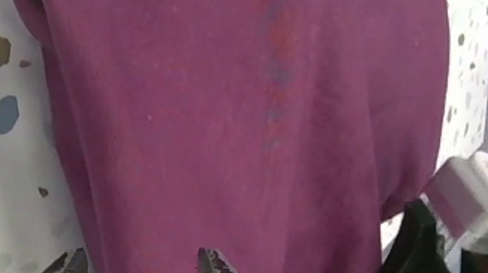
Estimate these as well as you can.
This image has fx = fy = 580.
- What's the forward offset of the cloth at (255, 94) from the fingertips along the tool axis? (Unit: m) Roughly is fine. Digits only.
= 0.10
